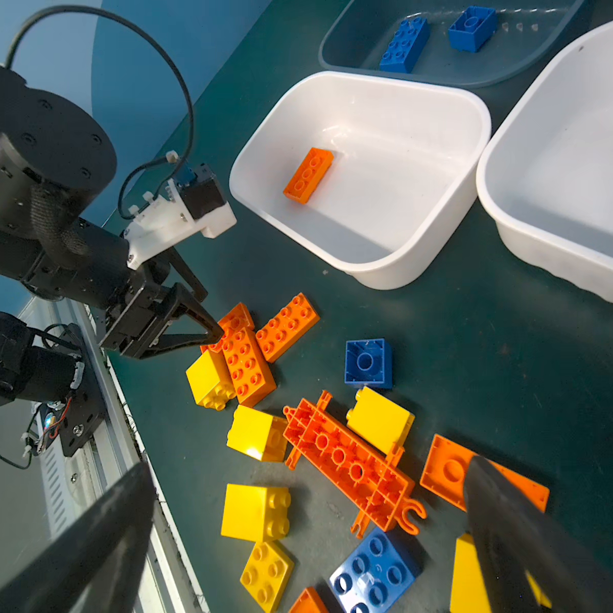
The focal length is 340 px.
If I tell you to grab whichever is farther left in the image, which do you take, the small blue brick at column 368, row 369 or the small yellow square plastic brick at column 256, row 507?
Answer:
the small yellow square plastic brick
Swiping on a touchscreen showing this image from the small yellow square plastic brick at column 256, row 507 straight over to the small blue brick at column 368, row 369, would the swipe go left or right?
Answer:
right
